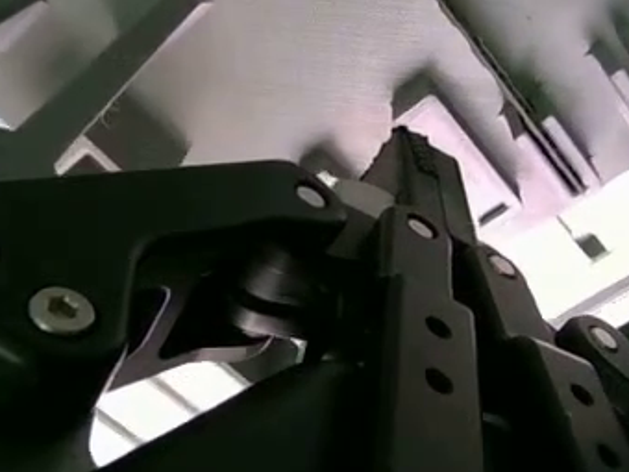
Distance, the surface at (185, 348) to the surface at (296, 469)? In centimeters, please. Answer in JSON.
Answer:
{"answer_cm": 4.0}
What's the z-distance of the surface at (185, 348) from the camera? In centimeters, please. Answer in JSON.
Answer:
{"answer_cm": 11.0}
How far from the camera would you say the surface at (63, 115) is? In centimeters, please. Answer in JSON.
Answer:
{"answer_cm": 15.7}
